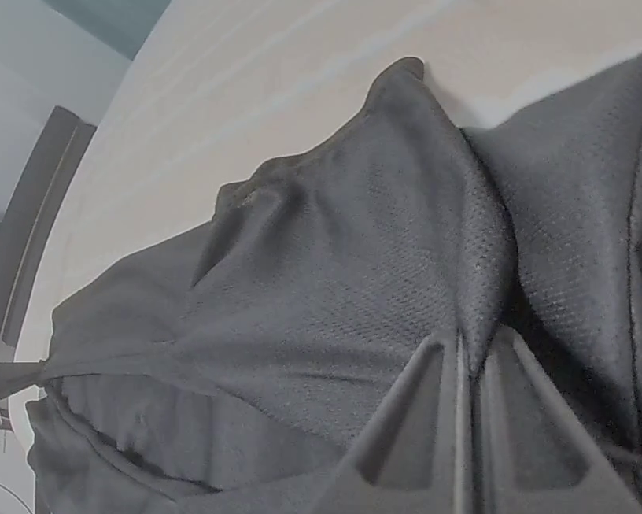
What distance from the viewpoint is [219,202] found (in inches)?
9.29

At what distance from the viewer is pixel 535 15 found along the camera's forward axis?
0.120 metres

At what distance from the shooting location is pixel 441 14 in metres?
0.160

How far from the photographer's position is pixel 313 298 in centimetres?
14.6

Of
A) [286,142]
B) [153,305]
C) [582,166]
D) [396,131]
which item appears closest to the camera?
[582,166]

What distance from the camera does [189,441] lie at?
0.208 metres

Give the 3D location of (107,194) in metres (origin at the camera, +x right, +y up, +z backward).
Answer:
(-0.284, 0.066, -0.541)

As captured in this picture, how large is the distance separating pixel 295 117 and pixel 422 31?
3.52 inches

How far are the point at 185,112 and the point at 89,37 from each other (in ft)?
7.526

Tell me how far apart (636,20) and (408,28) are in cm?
11.3

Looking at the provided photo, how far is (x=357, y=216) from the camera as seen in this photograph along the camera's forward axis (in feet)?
0.471

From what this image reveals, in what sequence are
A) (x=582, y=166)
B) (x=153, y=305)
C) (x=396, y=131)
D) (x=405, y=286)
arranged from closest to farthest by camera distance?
1. (x=582, y=166)
2. (x=405, y=286)
3. (x=396, y=131)
4. (x=153, y=305)

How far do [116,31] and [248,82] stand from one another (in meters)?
2.445

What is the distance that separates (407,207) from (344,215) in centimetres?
3.1

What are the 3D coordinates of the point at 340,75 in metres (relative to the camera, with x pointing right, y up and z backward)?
(0.007, 0.095, -0.207)

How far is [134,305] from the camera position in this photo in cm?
27.6

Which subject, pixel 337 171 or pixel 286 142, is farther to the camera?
pixel 286 142

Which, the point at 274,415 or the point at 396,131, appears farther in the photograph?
the point at 274,415

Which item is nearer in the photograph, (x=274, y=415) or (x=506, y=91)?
(x=506, y=91)

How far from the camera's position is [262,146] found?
9.66 inches

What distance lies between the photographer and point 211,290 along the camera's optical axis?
202 mm

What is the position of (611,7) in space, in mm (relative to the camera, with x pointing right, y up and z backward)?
(96, 81, -95)

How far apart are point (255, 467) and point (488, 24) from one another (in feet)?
0.660
